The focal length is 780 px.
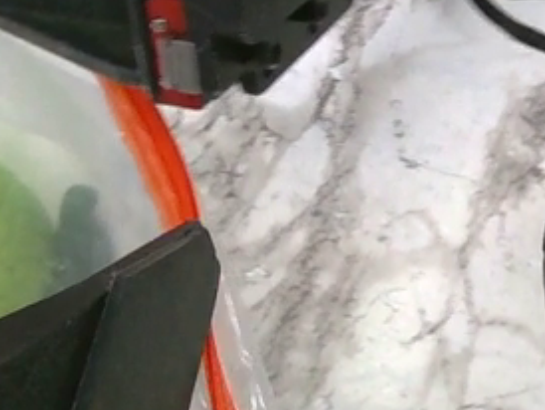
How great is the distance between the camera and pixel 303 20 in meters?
0.14

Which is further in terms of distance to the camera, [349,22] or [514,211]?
[349,22]

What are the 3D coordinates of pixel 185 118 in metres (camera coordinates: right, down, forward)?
(-0.044, -0.045, 0.415)

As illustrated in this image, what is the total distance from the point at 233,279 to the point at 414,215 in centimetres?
9.6

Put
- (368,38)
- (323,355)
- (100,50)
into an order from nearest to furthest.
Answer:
(100,50) → (323,355) → (368,38)

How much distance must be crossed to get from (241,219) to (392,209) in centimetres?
7.6

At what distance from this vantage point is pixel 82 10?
160 millimetres

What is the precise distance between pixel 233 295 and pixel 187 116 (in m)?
0.10

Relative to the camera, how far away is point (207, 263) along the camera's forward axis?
14.6 centimetres

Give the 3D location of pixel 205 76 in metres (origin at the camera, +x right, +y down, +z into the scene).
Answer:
(-0.010, -0.020, 0.126)

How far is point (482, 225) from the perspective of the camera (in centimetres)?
39.7

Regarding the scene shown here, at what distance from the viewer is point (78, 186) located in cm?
39.9

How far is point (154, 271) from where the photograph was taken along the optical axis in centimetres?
12.0

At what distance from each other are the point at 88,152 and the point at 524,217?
8.82 inches

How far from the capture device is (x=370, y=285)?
38.3 cm

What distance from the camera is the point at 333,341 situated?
1.220ft

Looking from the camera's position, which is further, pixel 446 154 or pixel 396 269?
pixel 446 154

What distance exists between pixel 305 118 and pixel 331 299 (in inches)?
3.92

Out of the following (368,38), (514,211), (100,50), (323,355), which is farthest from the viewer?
(368,38)

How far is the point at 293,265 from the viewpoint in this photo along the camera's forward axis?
38.6 cm

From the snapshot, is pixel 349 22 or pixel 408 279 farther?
pixel 349 22

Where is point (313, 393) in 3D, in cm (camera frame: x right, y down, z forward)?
(1.9, 8.5, 36.3)
